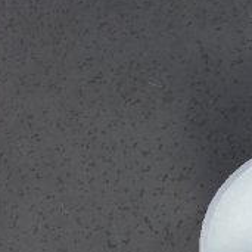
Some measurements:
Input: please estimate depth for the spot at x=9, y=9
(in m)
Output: 0.391
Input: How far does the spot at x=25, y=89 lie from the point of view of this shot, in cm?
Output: 33.0
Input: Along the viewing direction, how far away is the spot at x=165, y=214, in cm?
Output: 23.6
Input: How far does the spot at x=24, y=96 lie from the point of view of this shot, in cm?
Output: 32.6
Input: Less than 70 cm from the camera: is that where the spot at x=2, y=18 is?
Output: yes
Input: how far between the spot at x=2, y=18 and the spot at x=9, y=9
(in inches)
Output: 0.4
